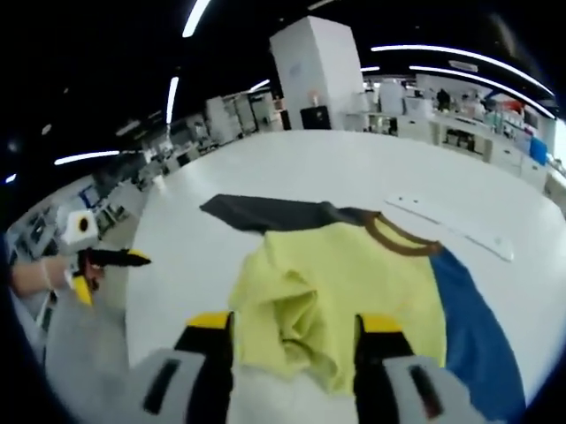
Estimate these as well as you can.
estimated depth of point (397, 124): 1653 millimeters
closer to camera (point (156, 137) vs point (267, 147)): Point (267, 147)
measured distance point (332, 135) to point (317, 230): 775 millimeters
point (317, 230) distance from viewpoint: 300 millimeters
line length point (397, 124) to point (393, 254): 2184 millimeters
